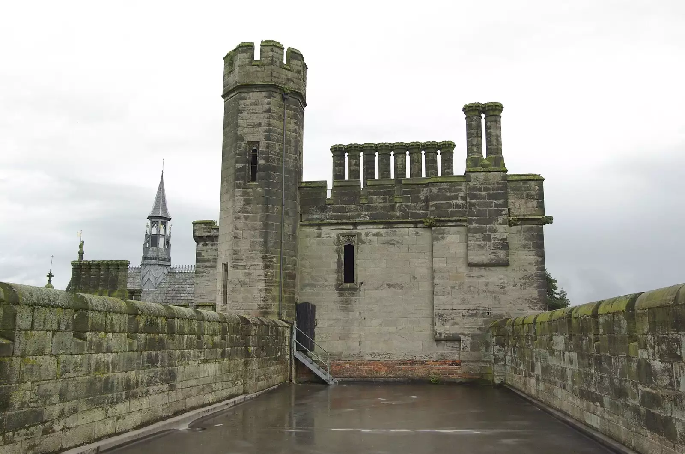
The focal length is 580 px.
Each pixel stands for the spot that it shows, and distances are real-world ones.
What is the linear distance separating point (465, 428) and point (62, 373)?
5227 millimetres

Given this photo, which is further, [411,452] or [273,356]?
[273,356]

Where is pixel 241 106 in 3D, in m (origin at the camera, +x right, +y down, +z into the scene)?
(-2.81, -3.36, 16.16)

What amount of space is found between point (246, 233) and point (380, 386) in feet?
17.4

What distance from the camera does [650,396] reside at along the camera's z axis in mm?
5691

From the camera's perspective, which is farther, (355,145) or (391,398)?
(355,145)

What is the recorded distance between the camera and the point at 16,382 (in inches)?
200

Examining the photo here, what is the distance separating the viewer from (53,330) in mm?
5586

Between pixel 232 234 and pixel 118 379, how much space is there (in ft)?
29.3

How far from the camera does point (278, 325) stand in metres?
14.5

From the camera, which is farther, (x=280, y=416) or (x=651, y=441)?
(x=280, y=416)

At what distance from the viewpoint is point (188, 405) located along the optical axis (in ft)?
29.0

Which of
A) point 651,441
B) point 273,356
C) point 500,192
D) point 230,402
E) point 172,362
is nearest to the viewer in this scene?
point 651,441

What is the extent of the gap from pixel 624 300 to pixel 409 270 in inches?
401

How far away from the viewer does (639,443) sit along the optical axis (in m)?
5.91

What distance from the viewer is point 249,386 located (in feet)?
38.9

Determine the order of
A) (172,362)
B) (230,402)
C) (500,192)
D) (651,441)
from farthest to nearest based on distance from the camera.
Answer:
(500,192) → (230,402) → (172,362) → (651,441)

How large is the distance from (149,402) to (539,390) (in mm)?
6780

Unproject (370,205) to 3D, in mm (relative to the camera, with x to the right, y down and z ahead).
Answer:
(815, -628, 16891)

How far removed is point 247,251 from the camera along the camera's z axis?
15.4m

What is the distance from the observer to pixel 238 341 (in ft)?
36.9

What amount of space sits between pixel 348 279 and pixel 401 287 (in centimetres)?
158

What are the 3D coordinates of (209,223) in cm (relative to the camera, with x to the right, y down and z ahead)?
(-485, -12, 2119)
